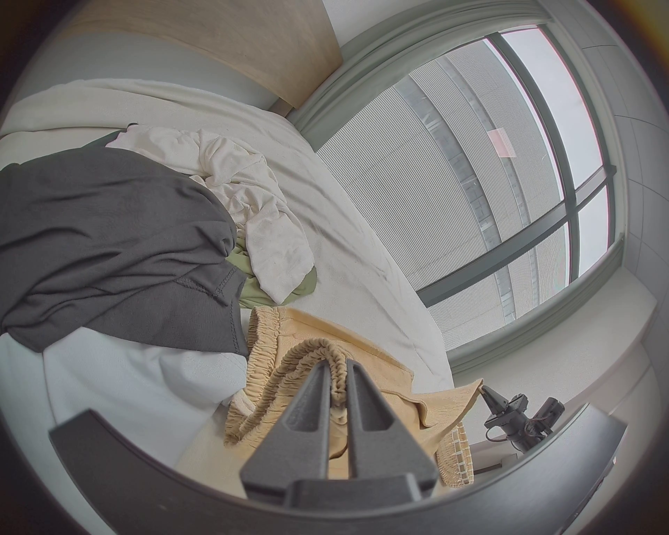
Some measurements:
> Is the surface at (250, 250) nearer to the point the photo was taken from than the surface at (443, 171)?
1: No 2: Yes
2: Yes
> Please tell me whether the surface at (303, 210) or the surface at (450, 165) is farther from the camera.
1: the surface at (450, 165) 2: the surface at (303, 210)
1: the surface at (450, 165)
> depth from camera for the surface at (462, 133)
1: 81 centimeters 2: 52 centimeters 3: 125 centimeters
1: 81 centimeters
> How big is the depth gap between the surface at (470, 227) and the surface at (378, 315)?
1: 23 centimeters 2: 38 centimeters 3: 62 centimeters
3: 62 centimeters
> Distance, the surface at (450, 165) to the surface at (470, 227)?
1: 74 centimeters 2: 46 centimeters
2: 46 centimeters
